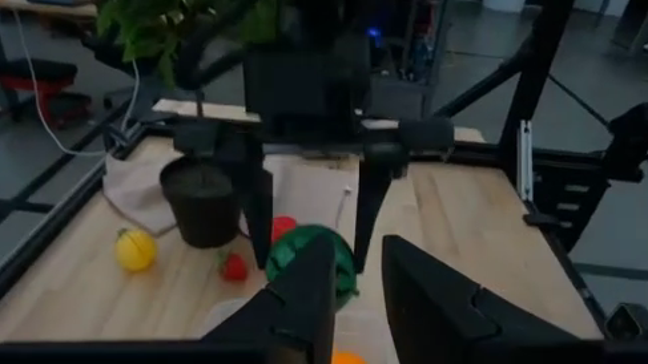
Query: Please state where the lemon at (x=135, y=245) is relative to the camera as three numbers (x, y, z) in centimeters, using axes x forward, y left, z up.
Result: (54.0, 23.2, -7.6)
